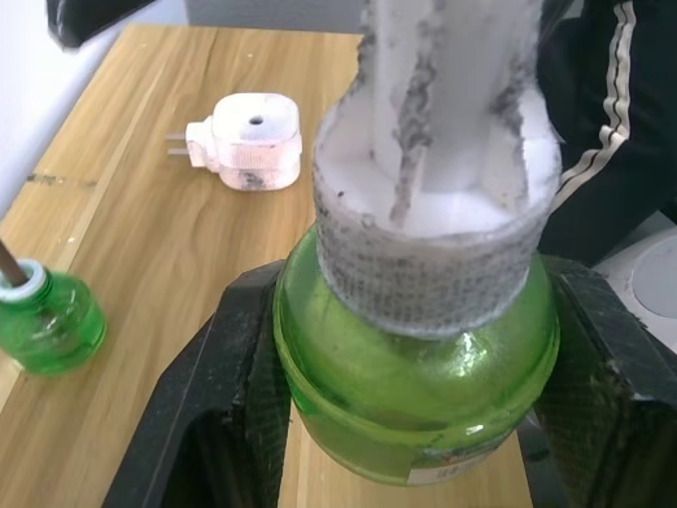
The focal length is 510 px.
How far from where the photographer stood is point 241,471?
0.062 meters

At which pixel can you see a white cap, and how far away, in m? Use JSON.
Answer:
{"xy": [436, 122], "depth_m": 0.050}

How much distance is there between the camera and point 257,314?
2.76 inches

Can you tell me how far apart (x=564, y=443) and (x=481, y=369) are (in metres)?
0.019

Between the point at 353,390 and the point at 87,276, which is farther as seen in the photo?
the point at 87,276

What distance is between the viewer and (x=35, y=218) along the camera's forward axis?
1.039ft

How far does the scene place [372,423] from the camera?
6.4cm

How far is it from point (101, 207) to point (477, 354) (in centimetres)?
31.0

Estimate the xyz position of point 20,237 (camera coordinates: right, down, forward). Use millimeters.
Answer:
(-187, -10, 307)

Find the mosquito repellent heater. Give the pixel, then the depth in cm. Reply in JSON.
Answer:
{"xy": [250, 141], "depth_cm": 31.6}

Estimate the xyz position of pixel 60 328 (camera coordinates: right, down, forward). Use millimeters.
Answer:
(-127, 34, 240)

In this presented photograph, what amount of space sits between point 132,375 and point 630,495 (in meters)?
0.235

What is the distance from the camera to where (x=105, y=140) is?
36.6 cm

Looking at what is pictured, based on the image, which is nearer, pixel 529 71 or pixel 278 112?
pixel 529 71

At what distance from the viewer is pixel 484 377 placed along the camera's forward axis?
0.206 ft

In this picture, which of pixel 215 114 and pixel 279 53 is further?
pixel 279 53

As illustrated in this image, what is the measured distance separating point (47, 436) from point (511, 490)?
0.668 feet

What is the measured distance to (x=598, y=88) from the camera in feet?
2.348

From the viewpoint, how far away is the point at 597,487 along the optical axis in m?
0.064
